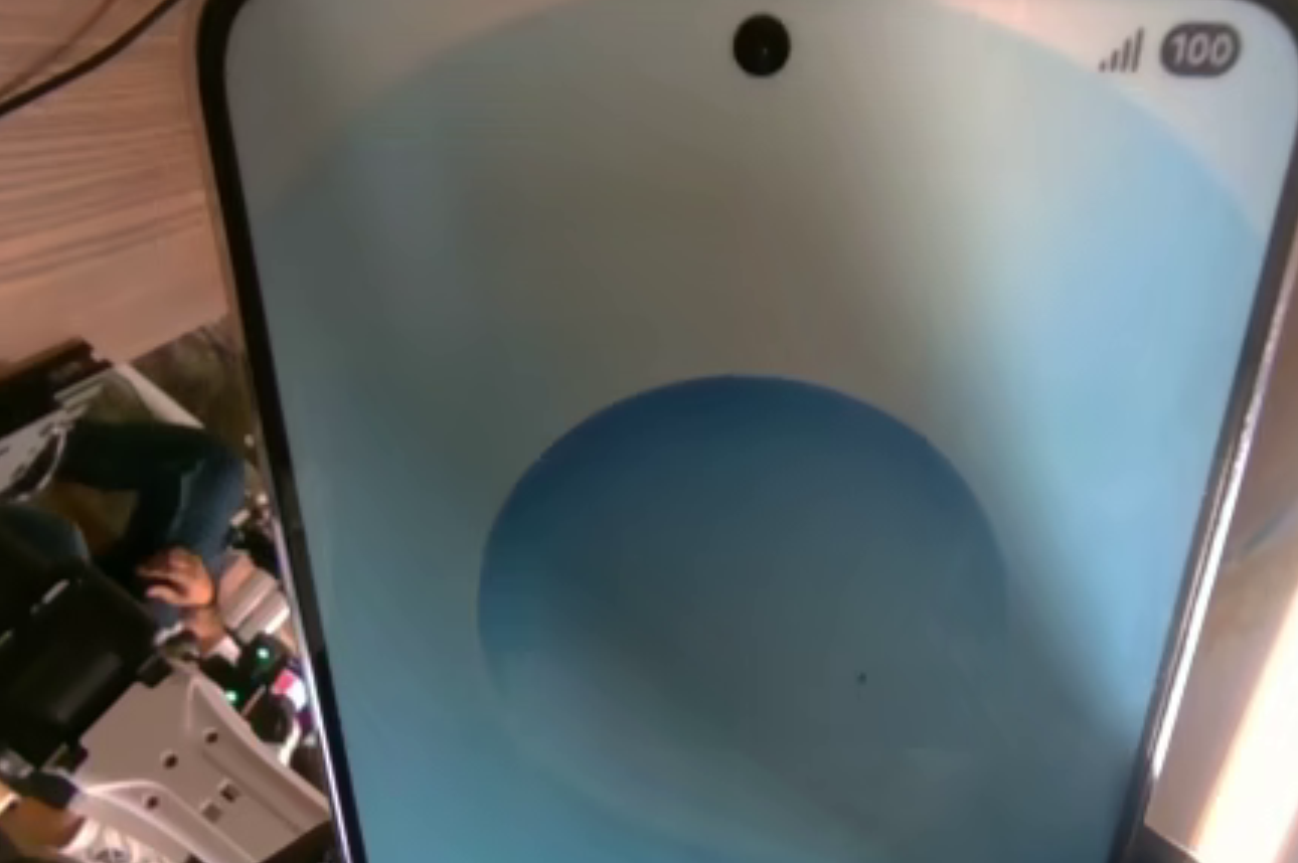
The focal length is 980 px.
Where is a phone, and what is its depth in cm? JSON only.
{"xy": [756, 276], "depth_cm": 6.9}
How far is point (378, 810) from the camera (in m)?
0.089
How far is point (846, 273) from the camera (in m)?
0.069
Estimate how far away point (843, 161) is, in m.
0.066
